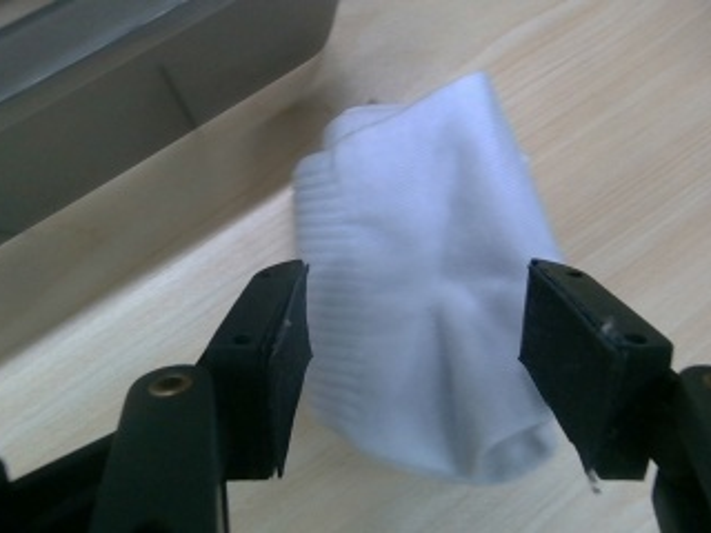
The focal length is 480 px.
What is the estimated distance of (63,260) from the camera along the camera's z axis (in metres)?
0.145

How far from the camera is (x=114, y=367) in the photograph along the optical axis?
0.146 metres

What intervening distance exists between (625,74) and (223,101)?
145mm

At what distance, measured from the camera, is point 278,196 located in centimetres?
15.6

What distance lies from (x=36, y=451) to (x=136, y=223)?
7.3cm

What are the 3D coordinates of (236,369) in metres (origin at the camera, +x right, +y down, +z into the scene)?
(-0.017, 0.015, 0.070)

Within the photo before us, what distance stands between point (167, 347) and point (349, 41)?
11.6 cm

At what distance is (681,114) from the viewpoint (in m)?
0.179

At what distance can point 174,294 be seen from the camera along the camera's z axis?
0.150 m

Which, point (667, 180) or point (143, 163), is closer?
point (143, 163)

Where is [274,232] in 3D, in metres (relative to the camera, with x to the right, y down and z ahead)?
(-0.026, -0.011, 0.155)

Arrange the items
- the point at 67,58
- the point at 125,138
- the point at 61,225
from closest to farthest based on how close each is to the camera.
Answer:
the point at 67,58, the point at 125,138, the point at 61,225

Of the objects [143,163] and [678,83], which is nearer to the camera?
[143,163]

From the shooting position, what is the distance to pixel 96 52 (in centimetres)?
7.4

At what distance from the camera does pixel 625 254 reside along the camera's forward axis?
0.172 meters

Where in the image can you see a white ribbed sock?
(421, 300)

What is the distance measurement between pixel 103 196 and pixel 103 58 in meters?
0.082

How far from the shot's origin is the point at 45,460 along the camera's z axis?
14.2cm
